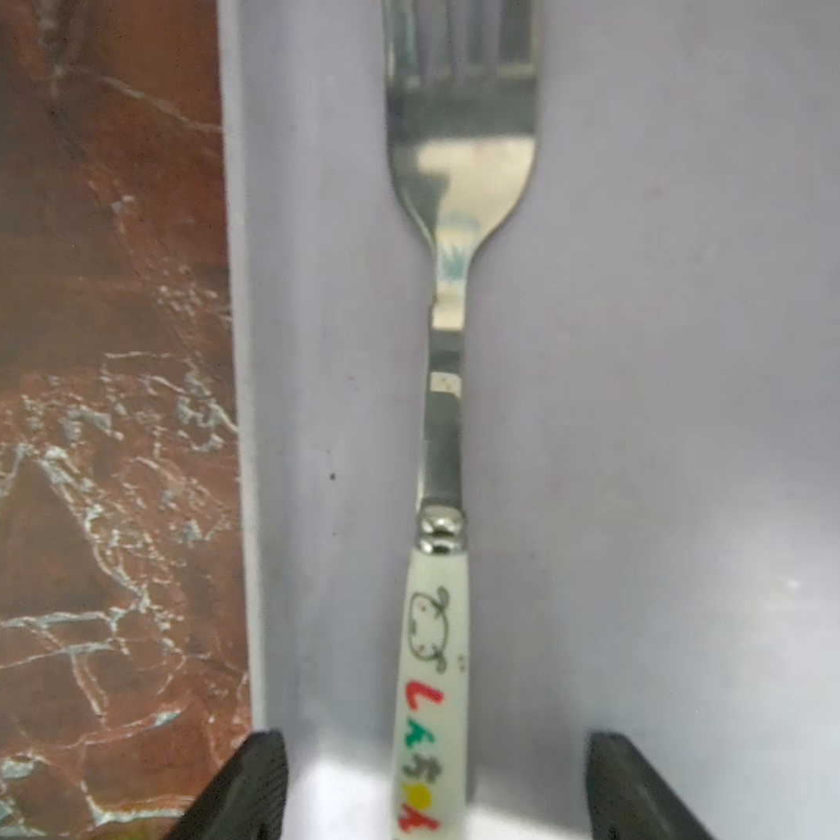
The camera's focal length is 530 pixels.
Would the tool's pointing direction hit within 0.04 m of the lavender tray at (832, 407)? nope
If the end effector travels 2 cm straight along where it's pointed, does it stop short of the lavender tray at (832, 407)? nope
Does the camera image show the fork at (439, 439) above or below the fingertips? above
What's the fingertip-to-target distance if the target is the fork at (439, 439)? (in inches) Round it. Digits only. 2
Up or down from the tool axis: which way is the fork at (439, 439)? up
